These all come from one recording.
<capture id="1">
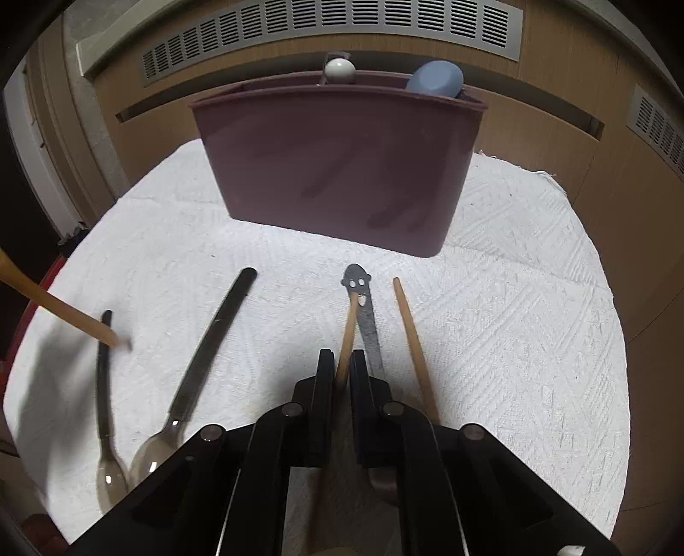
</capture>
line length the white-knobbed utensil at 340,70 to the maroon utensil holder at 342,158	7.2 centimeters
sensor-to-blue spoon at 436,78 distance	12.2 centimeters
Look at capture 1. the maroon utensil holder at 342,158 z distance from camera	13.2 centimeters
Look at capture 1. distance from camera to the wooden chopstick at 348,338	13.9 centimeters
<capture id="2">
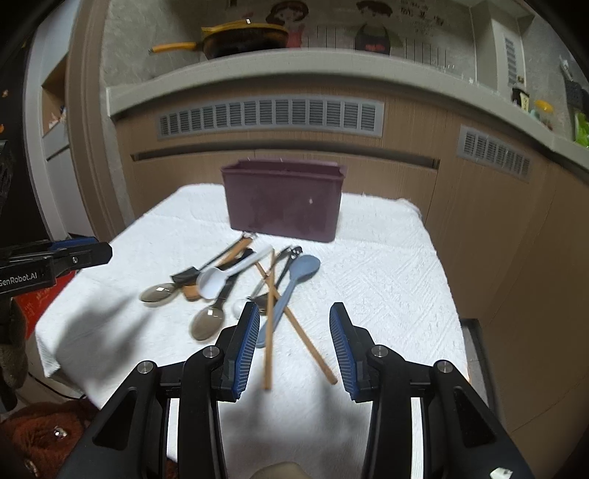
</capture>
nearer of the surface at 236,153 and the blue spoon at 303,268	the blue spoon at 303,268
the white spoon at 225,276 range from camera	27.3 centimeters
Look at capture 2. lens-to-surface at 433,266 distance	29.2 centimeters
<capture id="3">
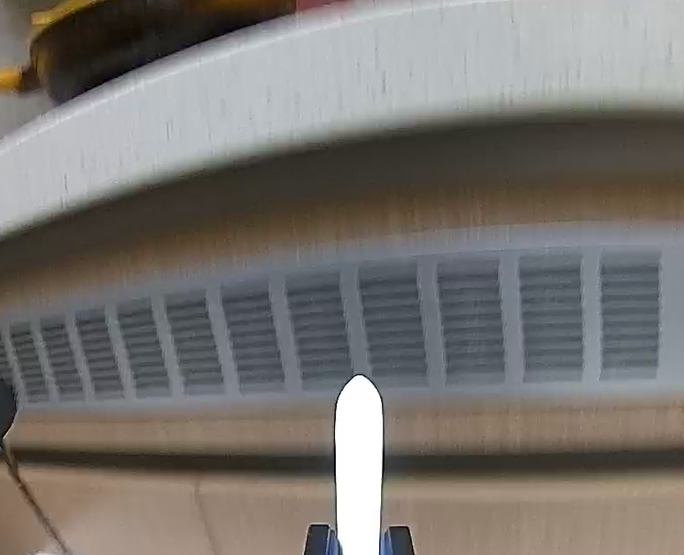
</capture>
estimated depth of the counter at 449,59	20.9 centimeters
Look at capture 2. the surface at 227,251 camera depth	32.8 centimeters
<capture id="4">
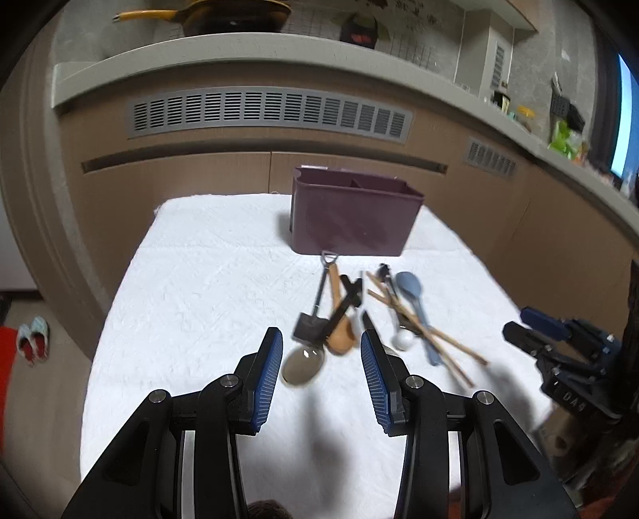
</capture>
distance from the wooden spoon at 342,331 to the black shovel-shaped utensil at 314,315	3.7 centimeters
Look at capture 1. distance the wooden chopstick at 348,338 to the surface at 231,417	7.5 centimeters
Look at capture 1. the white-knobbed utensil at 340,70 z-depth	12.9 centimeters
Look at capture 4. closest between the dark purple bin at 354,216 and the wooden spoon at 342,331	the wooden spoon
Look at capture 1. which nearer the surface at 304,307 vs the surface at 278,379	the surface at 278,379
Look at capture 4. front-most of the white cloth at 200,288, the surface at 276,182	the white cloth at 200,288
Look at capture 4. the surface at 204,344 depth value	21.5 centimeters
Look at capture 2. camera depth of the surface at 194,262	30.9 centimeters
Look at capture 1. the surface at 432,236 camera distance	15.7 centimeters
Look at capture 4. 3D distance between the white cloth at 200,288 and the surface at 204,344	8.1 centimeters
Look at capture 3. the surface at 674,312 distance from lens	22.1 centimeters
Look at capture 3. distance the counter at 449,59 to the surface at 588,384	16.1 centimeters
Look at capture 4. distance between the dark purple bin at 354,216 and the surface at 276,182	23.7 centimeters
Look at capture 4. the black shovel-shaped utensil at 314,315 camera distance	26.6 centimeters
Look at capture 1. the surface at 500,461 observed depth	5.3 centimeters
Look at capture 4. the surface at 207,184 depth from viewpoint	44.3 centimeters
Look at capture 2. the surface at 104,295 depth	23.9 centimeters
